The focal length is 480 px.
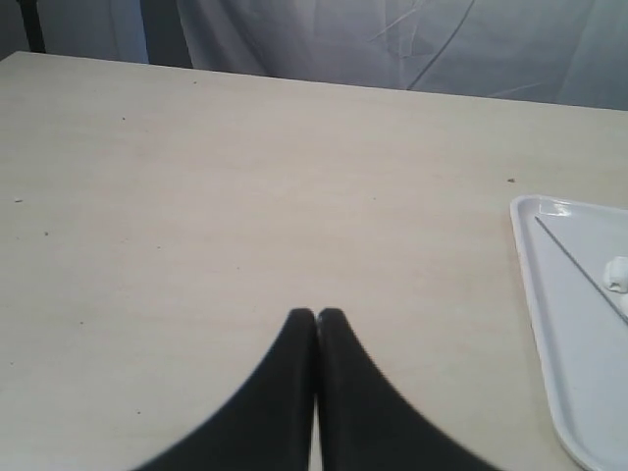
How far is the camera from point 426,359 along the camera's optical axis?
309 mm

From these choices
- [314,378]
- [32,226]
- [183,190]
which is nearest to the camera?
[314,378]

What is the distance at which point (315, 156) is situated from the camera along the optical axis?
1.627ft

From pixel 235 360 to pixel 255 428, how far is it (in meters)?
0.242

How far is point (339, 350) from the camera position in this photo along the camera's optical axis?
93 mm

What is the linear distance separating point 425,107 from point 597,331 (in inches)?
13.88

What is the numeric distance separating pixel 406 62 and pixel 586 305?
1.674 ft

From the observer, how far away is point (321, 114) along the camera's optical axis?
1.883 feet

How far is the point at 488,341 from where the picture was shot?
12.74 inches

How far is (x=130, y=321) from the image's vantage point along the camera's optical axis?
317 mm

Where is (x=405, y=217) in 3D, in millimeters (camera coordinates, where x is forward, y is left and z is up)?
(425, -82, -3)

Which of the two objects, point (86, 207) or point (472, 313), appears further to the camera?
point (86, 207)

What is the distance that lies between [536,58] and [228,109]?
482 mm

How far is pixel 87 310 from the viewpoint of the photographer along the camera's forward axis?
0.321 m

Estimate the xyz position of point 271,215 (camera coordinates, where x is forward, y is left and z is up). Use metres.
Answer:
(0.414, 0.035, -0.001)

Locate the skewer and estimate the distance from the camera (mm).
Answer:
[577, 265], 391 mm

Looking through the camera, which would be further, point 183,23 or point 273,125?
point 183,23

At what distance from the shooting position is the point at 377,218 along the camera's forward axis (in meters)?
0.421

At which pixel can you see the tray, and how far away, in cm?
[534, 294], 34.9 cm
